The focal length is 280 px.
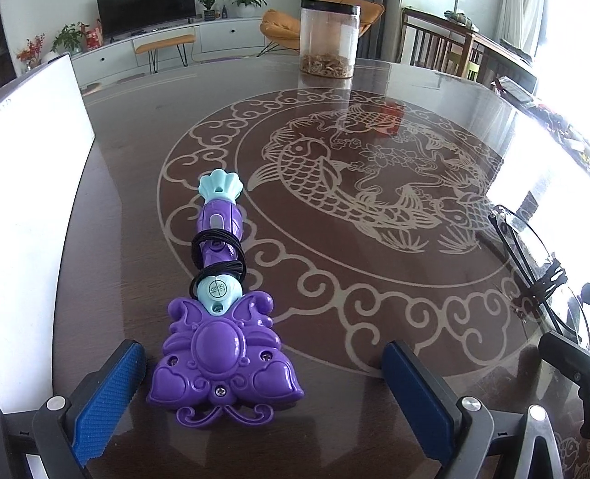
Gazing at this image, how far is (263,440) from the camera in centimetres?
8.7

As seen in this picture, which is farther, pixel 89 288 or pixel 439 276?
pixel 439 276

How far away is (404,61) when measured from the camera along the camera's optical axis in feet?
6.527

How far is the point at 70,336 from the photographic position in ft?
0.328

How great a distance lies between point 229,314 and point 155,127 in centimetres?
21.3

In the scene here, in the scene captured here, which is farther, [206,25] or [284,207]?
[206,25]

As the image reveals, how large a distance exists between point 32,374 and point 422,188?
260mm

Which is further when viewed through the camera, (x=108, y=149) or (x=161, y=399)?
(x=108, y=149)

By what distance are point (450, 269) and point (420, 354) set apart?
5.9 centimetres

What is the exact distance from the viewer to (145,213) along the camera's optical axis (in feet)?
0.511

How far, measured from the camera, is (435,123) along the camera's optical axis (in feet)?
0.954

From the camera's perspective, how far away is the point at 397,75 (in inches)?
16.70

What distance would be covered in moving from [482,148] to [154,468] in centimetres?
39.6

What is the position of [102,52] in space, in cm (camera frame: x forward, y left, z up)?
(165.6, 161.9, 172.3)

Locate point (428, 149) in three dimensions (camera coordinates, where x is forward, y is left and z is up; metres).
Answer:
(0.239, -0.128, 0.086)

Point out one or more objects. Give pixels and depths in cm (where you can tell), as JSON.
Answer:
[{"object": "black cord", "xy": [218, 249]}, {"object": "clear jar", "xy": [328, 39]}, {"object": "purple toy wand", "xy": [221, 311], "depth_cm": 10.3}]

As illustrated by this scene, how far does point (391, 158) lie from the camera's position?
0.708ft

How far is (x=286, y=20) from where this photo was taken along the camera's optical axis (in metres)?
1.620
